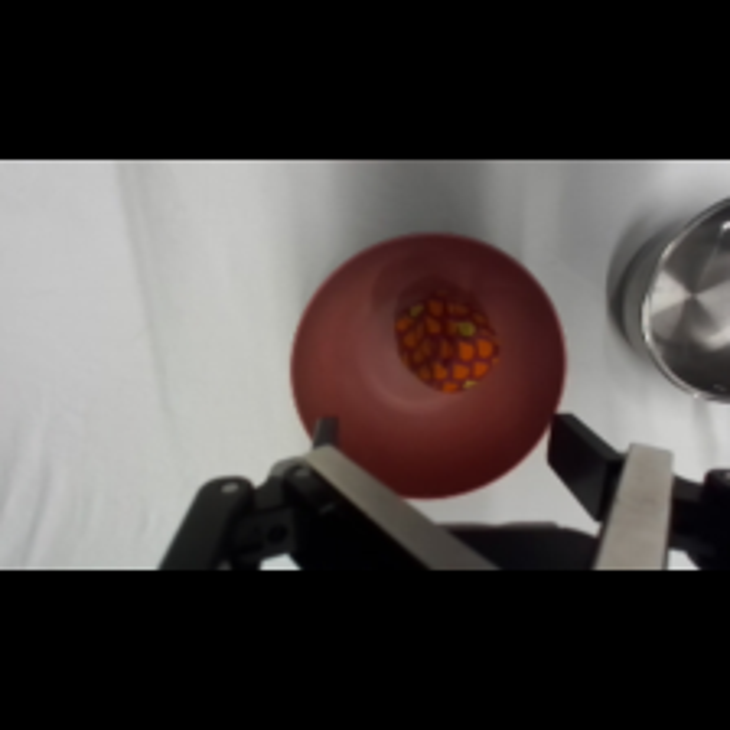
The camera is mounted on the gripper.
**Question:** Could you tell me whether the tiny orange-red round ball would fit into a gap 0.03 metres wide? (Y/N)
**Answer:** N

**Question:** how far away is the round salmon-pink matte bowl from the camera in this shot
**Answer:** Close to 0.305 metres.

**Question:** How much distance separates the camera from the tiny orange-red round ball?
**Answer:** I'd say 0.295 metres.

